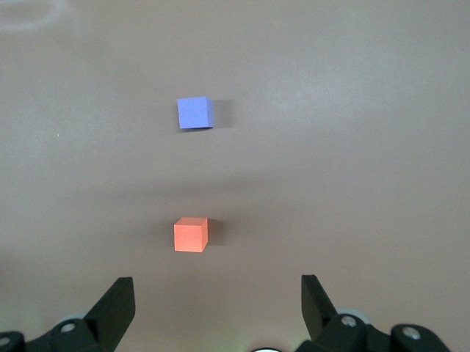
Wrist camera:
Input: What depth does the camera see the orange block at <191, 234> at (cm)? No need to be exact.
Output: 62 centimeters
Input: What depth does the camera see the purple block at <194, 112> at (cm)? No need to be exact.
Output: 58 centimeters
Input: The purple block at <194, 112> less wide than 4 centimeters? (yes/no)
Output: No
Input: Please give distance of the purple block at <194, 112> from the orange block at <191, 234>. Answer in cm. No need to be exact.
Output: 26 centimeters
